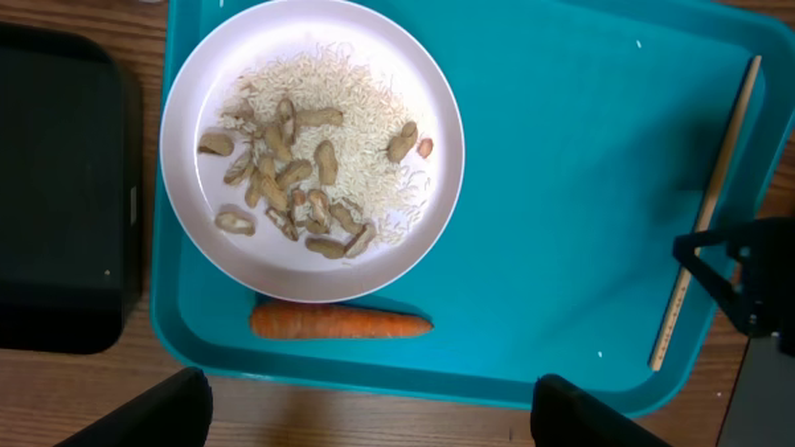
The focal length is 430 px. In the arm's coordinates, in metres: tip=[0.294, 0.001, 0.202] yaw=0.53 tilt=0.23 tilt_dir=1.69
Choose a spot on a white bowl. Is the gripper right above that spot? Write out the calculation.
White bowl: at (279, 28)
Going straight down, the gripper lands at: (344, 218)
Gap right in the image: about -0.037 m
Gap up in the image: about 0.115 m
Image right, in the arm's axes = (cos(yaw), sin(yaw)) = (cos(0.53), sin(0.53)) = (0.863, 0.506)
Image up, in the arm's axes = (-sin(yaw), cos(yaw)) = (-0.506, 0.863)
Move = gap right * image right + gap up * image up = -0.037 * (0.863, 0.506) + 0.115 * (-0.506, 0.863) = (-0.090, 0.081) m
Target = tip + move = (0.294, 0.001) + (-0.090, 0.081) = (0.204, 0.082) m
Distance to move = sqrt((-0.090)^2 + 0.081^2) = 0.121 m
Lined up (within 0.02 m)? 0.121 >= 0.02, so no
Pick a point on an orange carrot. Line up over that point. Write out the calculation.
Orange carrot: at (287, 322)
Going straight down, the gripper lands at: (344, 218)
Gap right in the image: about -0.038 m
Gap up in the image: about -0.068 m
Image right, in the arm's axes = (cos(yaw), sin(yaw)) = (cos(0.53), sin(0.53)) = (0.863, 0.506)
Image up, in the arm's axes = (-sin(yaw), cos(yaw)) = (-0.506, 0.863)
Move = gap right * image right + gap up * image up = -0.038 * (0.863, 0.506) + (-0.068) * (-0.506, 0.863) = (0.002, -0.078) m
Target = tip + move = (0.294, 0.001) + (0.002, -0.078) = (0.296, -0.077) m
Distance to move = sqrt(0.002^2 + (-0.078)^2) = 0.078 m
Lined up before moving (within 0.02 m)? 0.078 >= 0.02, so no
